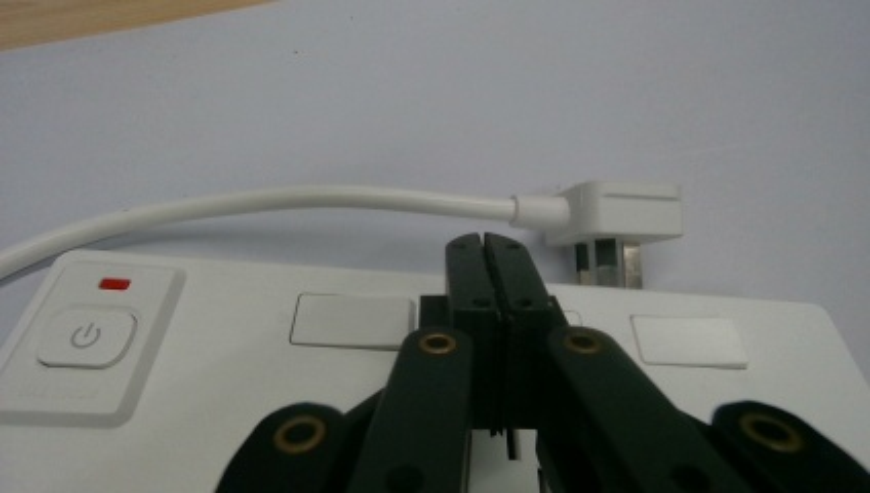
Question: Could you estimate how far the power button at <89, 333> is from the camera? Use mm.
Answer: 99

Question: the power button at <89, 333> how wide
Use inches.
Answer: 0.7

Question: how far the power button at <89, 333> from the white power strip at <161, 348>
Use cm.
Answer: 1.5

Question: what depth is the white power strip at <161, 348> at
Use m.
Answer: 0.101

